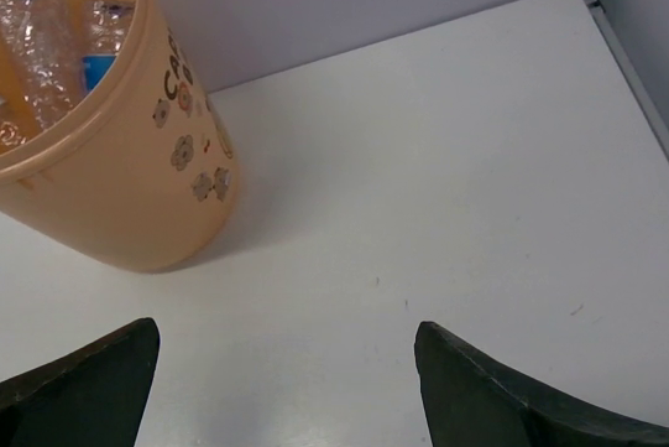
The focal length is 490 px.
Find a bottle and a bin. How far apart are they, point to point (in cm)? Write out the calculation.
Bottle: pixel (37, 32), depth ≈ 39.3 cm
Bin: pixel (131, 181), depth ≈ 38.4 cm
Offset in the image plane ≈ 14.9 cm
Depth offset = 39.3 - 38.4 = 0.9 cm
Straight-line distance = sqrt(offset in the image plane^2 + depth offset^2) = sqrt(14.9^2 + 0.9^2) = 14.9 cm
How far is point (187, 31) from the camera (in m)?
0.52
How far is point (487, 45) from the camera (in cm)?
53.1
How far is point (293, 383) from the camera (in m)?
0.46
